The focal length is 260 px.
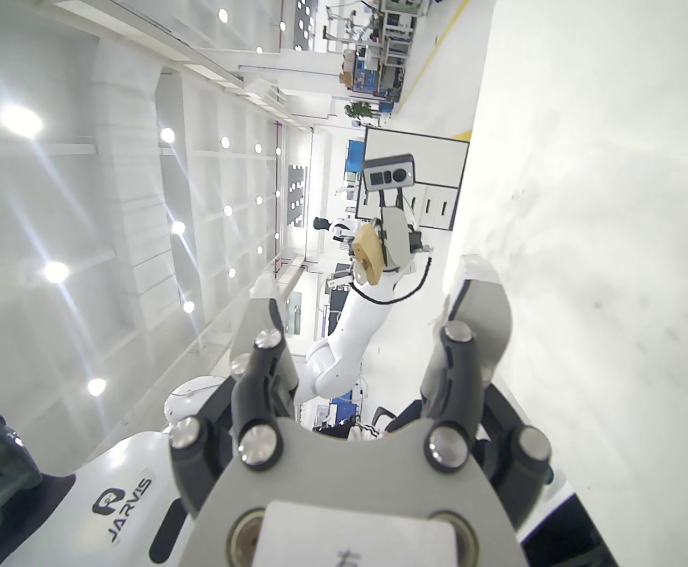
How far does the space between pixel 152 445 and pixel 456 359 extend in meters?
0.490

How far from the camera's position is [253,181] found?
18.310 feet

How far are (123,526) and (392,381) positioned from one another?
3.378m

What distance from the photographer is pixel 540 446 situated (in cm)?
6.3

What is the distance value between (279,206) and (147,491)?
6.416m

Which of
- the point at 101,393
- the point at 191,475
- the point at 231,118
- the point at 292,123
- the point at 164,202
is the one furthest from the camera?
the point at 292,123

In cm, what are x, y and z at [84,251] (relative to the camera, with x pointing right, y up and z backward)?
(-307.9, 25.4, -271.6)

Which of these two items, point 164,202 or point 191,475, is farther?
point 164,202

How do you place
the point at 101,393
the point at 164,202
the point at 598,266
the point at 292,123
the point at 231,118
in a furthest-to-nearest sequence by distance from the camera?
1. the point at 292,123
2. the point at 231,118
3. the point at 164,202
4. the point at 101,393
5. the point at 598,266

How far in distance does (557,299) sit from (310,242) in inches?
228.62

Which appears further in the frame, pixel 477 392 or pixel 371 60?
pixel 371 60

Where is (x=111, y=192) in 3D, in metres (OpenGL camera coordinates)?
(-2.952, 0.993, -2.940)

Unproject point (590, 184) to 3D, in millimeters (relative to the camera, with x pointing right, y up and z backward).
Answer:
(228, 84, -235)

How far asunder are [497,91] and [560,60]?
15.5 centimetres

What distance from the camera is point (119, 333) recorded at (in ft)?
10.408

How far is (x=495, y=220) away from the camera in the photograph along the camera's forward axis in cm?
40.4

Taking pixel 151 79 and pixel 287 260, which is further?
pixel 287 260

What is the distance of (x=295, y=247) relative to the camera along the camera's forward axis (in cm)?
631.5

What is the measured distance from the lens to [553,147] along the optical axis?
29.0 cm

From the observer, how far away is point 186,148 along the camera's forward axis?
382.9cm

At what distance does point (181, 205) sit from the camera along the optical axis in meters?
3.928

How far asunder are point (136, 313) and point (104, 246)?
3.284ft

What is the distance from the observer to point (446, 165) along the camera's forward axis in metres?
1.805
